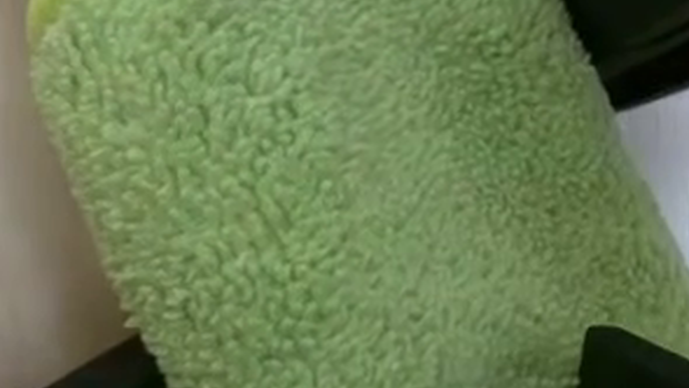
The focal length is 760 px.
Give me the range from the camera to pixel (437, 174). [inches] About 4.0 inches.
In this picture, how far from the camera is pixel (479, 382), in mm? About 95 millimeters.
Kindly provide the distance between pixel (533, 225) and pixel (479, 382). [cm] About 2.4 centimeters.
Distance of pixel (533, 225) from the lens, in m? About 0.106 meters.
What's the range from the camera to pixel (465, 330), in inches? About 3.8 inches.
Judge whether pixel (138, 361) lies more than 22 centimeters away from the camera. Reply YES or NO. NO.
